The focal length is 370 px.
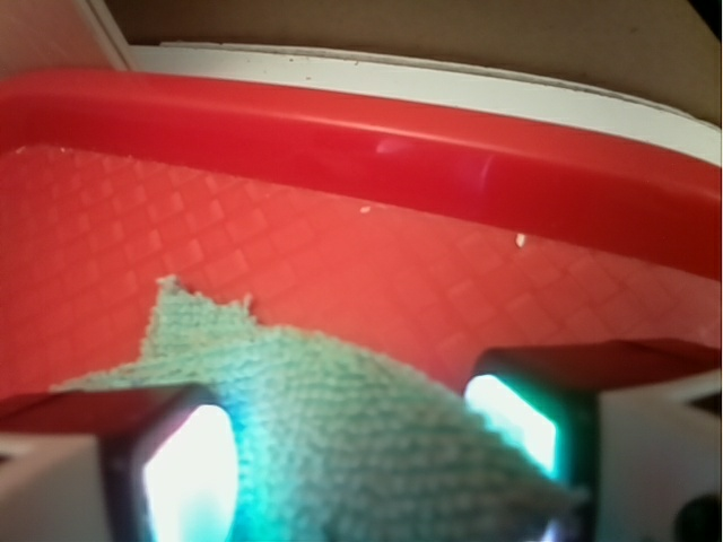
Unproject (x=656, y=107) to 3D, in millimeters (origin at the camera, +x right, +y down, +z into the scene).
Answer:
(100, -54, 108)

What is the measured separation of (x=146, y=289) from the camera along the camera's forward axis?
0.085 meters

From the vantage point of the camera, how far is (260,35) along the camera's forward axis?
5.10 inches

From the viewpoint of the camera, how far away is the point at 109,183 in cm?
9.8

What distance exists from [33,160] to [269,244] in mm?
84

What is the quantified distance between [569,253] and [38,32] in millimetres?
149

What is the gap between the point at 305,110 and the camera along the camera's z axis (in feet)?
0.262

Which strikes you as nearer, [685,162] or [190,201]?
[685,162]

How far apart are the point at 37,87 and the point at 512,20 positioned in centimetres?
13.9

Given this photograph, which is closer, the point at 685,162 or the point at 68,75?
the point at 685,162

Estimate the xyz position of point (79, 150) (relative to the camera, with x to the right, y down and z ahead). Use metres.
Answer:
(-0.078, -0.037, 0.104)

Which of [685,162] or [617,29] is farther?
[617,29]

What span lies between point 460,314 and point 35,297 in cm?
10.1

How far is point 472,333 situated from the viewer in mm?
74

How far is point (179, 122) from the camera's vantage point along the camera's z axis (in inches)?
3.49

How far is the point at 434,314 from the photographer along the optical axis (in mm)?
76

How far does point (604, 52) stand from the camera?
0.102 meters

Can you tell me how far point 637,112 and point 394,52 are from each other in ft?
0.261

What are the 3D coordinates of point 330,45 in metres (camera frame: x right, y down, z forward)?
(-0.004, -0.080, 0.126)

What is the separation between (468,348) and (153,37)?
16.2 cm

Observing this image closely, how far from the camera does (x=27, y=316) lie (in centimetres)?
8.5
